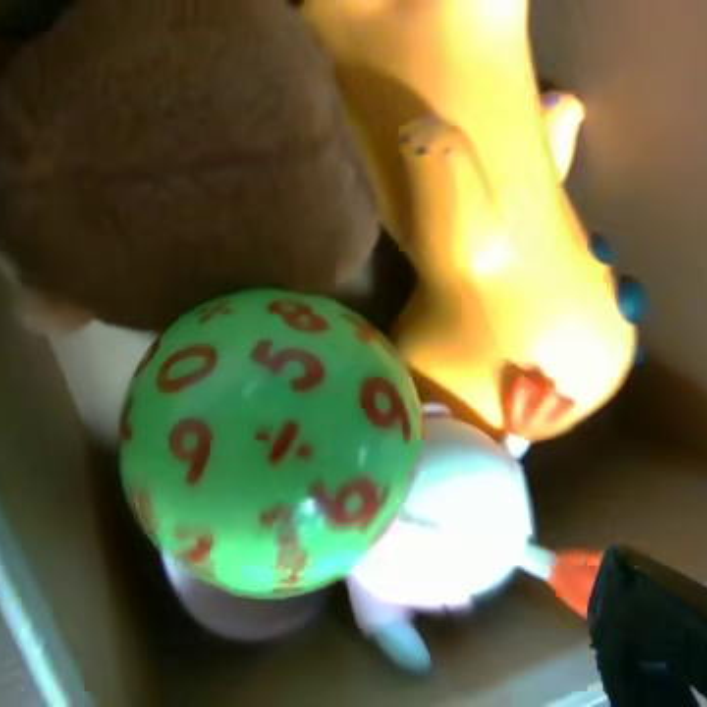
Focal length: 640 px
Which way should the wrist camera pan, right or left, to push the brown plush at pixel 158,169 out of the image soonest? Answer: right
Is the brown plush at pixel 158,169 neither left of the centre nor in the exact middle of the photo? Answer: no
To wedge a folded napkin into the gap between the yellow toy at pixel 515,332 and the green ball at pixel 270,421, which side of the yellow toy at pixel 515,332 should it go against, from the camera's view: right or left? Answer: left
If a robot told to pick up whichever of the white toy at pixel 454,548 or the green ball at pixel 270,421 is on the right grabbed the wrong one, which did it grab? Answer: the green ball
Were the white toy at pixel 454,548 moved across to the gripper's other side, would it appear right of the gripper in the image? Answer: no
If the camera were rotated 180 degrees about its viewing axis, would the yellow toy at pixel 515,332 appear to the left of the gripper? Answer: yes
